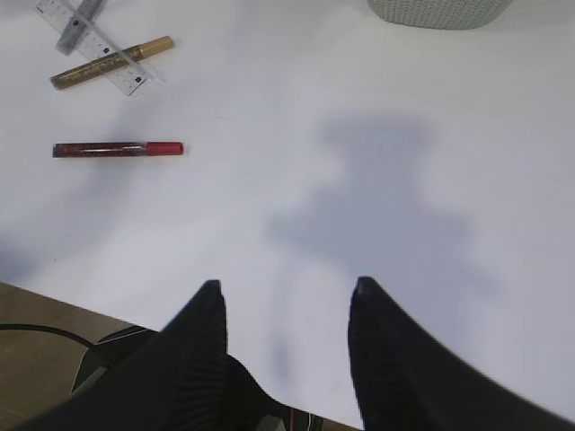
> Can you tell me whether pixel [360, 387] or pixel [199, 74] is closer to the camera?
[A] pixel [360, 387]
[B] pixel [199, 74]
[A]
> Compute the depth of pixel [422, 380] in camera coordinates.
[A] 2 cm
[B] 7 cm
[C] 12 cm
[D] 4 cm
[B]
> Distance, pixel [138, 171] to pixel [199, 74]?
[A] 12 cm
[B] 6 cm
[A]
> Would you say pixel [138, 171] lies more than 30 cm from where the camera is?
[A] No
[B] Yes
[B]
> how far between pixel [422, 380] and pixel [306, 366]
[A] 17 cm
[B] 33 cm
[B]
